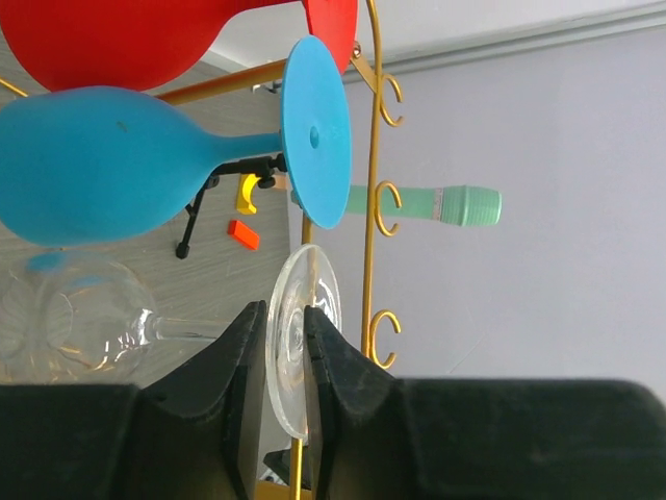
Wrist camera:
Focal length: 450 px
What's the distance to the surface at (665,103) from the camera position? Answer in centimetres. Its depth is about 75.1 centimetres.
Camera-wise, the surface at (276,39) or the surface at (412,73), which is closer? The surface at (276,39).
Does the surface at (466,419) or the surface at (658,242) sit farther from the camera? It's the surface at (658,242).
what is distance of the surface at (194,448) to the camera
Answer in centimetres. Around 4.9 centimetres.
